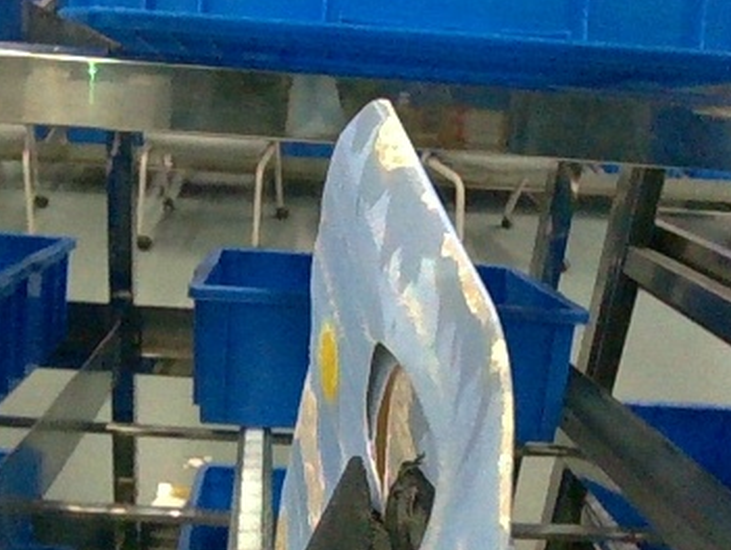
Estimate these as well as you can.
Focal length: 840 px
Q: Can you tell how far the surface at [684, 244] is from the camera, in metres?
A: Approximately 1.138 m
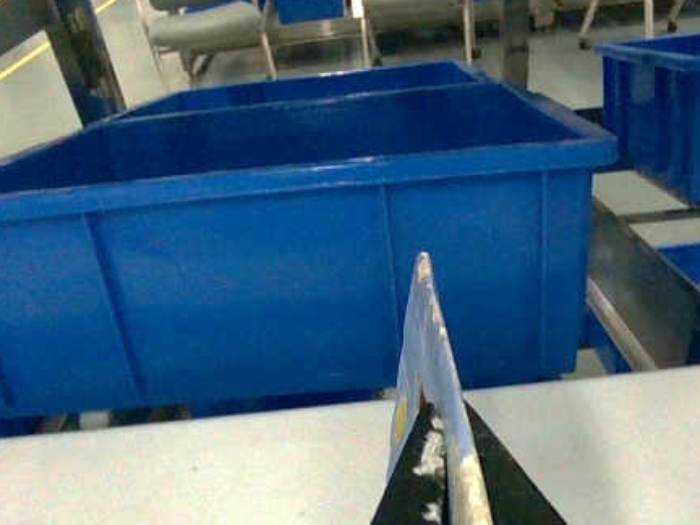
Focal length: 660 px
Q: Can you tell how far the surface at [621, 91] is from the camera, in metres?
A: Approximately 0.937 m
